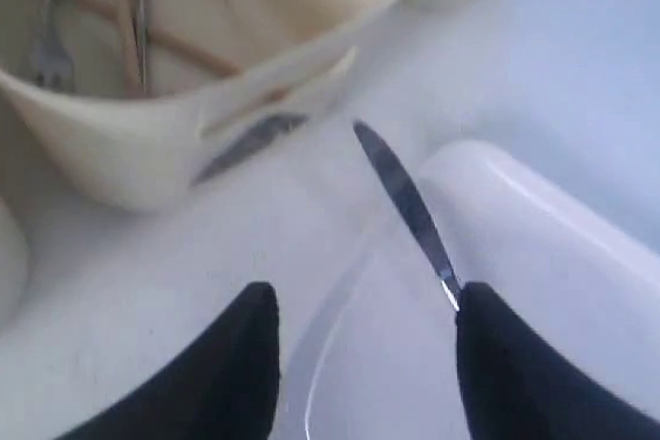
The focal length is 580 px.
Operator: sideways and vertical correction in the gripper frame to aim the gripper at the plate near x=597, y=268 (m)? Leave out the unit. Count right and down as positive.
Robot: 0.143, 0.109
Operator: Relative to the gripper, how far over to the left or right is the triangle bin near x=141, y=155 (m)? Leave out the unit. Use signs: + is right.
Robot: -0.083
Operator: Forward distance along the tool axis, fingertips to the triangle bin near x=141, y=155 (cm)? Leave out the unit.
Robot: 10.2
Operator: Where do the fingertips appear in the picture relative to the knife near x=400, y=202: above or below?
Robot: below
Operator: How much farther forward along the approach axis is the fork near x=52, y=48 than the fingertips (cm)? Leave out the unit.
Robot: 23.2
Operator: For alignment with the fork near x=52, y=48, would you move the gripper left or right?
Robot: left
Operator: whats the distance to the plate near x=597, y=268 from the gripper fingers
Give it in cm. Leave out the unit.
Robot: 27.6
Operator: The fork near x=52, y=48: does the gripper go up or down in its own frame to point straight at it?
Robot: up
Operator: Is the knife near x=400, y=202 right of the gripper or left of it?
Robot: right
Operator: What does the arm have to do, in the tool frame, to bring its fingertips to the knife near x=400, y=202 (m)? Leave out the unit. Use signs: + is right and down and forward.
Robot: 0.022, 0.067, 0.214
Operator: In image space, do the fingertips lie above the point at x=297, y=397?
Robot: yes
